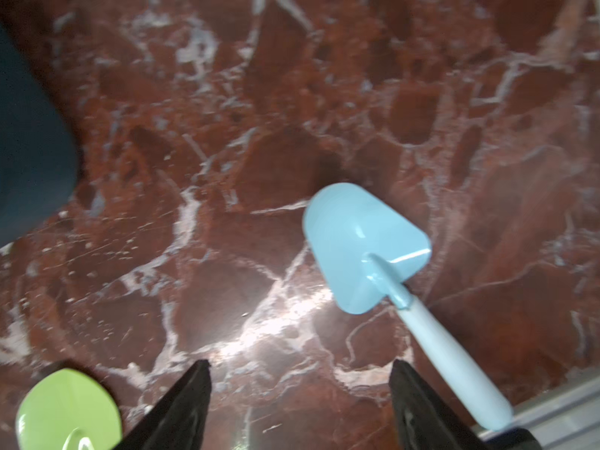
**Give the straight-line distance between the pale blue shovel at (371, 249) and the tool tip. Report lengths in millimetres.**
It's 97 mm.

